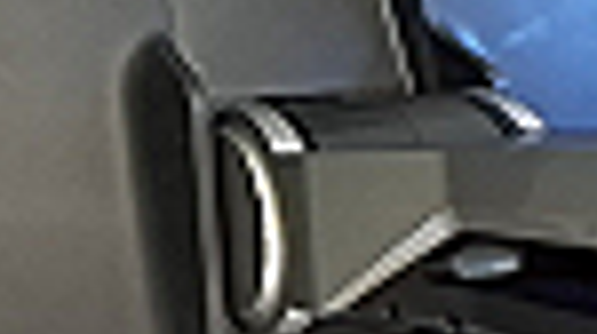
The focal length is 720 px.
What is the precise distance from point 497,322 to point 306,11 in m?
0.29

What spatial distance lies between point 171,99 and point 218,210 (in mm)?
69

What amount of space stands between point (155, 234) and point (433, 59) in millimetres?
245

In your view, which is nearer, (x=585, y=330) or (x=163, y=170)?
(x=585, y=330)

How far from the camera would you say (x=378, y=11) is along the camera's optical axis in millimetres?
552

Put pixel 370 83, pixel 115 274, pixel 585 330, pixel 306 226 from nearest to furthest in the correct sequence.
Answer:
pixel 585 330 < pixel 306 226 < pixel 115 274 < pixel 370 83

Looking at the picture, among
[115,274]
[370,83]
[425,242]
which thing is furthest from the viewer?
[370,83]

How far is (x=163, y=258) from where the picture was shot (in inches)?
15.84

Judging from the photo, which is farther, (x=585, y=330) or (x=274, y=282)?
(x=274, y=282)

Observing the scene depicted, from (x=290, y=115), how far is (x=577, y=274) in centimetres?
15.2

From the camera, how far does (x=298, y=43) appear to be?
51.3 centimetres

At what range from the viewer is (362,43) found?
54.0 centimetres

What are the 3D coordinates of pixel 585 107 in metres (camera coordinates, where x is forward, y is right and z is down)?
(0.593, 0.209, -0.046)

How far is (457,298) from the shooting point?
307 mm

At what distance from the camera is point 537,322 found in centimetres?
28.0

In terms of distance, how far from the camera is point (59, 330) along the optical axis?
0.38 metres

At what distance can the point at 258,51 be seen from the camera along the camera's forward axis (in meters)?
0.49

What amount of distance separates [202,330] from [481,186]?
18.9 cm

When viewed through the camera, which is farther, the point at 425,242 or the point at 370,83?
the point at 370,83

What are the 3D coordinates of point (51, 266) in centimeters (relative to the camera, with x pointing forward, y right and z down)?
(38.2, -13.5, 5.5)

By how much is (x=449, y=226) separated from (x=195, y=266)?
0.16 meters

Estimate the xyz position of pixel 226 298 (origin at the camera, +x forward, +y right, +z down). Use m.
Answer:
(0.392, -0.039, 0.070)

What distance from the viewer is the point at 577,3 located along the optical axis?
1.986ft
